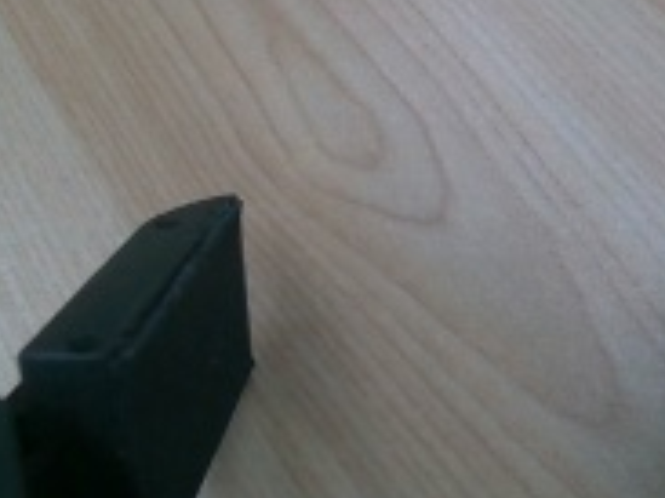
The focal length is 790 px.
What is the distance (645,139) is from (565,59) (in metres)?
0.020

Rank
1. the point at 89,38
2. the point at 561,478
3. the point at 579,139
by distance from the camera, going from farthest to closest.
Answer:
the point at 89,38
the point at 579,139
the point at 561,478

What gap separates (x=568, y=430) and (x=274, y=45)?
0.262 feet

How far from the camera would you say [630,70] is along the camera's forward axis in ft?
0.414

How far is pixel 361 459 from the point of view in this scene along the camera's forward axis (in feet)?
0.345

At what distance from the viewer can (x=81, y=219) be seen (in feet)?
0.415

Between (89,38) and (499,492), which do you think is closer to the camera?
(499,492)

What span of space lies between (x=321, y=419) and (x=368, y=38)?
66 millimetres

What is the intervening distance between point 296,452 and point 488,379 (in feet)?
0.089

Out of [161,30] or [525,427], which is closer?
[525,427]

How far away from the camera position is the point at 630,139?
0.121 metres

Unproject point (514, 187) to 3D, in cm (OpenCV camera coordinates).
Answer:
(2.8, -1.0, 12.0)

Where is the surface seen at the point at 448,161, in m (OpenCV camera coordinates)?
(0.019, -0.014, 0.123)

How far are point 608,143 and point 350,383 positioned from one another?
0.055 meters

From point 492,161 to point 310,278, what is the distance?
34 millimetres

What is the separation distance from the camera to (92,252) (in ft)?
0.406

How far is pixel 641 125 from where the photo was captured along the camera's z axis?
0.398 ft

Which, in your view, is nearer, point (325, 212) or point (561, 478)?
point (561, 478)

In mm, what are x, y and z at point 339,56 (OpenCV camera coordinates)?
(2, -33, 135)

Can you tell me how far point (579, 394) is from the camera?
0.105m

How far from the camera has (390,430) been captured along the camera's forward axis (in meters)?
0.106

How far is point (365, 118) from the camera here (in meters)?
0.129

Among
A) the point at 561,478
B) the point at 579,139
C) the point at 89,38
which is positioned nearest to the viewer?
the point at 561,478
